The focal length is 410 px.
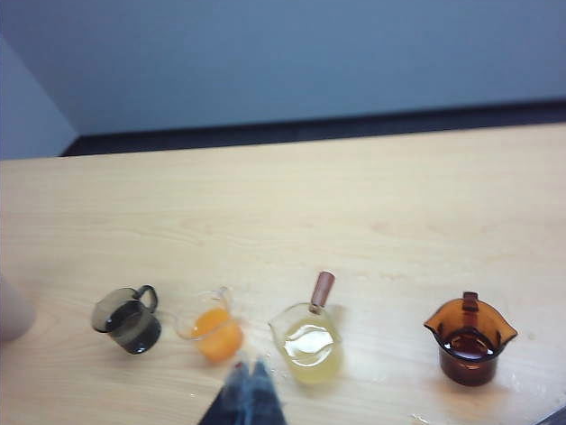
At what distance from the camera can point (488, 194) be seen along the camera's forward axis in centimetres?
51.5

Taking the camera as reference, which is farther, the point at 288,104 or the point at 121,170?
the point at 288,104

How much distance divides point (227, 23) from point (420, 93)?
0.829 m

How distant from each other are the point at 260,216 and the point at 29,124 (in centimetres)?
207.3

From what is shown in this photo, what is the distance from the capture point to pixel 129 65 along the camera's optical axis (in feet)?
6.402

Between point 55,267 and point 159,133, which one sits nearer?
point 55,267

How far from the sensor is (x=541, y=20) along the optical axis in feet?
4.514

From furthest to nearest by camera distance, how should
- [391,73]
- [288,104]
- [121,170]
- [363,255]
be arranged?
1. [288,104]
2. [391,73]
3. [121,170]
4. [363,255]

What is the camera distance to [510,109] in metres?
1.704

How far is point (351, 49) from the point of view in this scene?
1.589m

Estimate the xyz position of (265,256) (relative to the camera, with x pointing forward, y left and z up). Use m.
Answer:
(0.552, 0.024, -0.060)

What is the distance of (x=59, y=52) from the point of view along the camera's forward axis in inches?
79.27

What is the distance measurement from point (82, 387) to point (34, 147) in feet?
6.898

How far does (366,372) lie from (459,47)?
1456 mm

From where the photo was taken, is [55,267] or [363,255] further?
[55,267]

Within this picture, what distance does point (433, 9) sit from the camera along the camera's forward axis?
1.424 metres

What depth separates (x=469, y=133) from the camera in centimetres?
60.5

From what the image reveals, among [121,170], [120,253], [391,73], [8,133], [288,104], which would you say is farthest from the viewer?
[8,133]

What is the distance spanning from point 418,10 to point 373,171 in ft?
3.637

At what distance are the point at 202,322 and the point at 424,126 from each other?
158.9 cm

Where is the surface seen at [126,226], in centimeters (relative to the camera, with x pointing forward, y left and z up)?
(68.6, 25.9, -2.4)

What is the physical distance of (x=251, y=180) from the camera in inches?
26.71

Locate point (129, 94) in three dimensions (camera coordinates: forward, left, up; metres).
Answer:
(2.103, 0.781, 0.600)
